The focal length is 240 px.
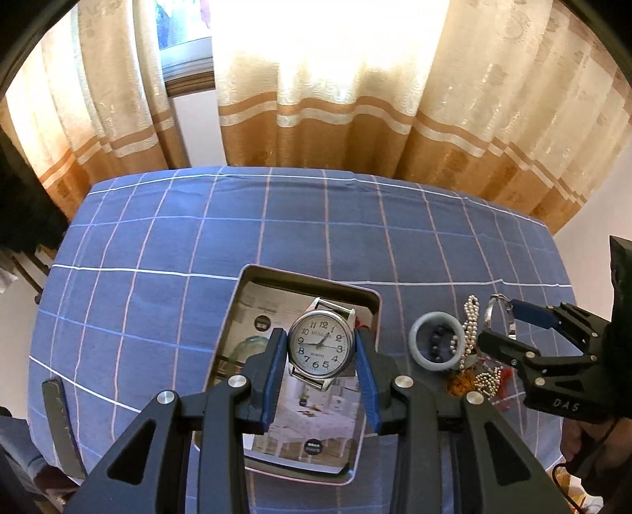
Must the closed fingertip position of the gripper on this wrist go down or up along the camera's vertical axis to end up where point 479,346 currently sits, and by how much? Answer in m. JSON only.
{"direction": "down", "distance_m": 0.022}

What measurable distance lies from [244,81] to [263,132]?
0.651 ft

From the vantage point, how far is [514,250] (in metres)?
0.367

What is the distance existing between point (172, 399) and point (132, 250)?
32.7cm

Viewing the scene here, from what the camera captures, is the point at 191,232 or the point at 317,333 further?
the point at 191,232

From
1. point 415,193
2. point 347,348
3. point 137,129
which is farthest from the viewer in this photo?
point 137,129

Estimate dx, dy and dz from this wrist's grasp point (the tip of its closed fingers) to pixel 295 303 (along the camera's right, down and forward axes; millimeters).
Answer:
(-26, 1, 147)

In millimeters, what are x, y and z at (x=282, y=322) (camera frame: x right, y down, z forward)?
(-40, 57, 267)

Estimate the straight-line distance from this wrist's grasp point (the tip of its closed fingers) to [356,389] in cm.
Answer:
14.6

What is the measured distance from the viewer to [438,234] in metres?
0.355

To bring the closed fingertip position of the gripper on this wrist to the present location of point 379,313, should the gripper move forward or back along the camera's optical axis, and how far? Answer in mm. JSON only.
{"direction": "forward", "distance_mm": 105}

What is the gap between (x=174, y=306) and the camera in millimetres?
257

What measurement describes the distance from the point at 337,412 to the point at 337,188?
0.311 metres

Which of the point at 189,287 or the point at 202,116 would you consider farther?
the point at 202,116

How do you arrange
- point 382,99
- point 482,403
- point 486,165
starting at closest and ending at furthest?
1. point 482,403
2. point 382,99
3. point 486,165

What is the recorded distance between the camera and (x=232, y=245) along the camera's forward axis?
0.306 meters

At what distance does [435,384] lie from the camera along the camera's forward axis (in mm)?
246

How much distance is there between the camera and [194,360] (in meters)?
0.232

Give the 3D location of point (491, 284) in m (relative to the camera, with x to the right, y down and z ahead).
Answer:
(0.279, 0.019, 0.320)

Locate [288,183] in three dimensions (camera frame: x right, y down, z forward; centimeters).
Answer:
(-4.7, -13.8, 36.0)

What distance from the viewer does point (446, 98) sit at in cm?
48.4

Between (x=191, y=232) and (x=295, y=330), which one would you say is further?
(x=191, y=232)

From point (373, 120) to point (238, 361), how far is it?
0.727 m

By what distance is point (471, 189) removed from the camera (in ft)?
2.739

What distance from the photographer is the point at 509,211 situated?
0.422 metres

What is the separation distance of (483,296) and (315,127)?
0.585m
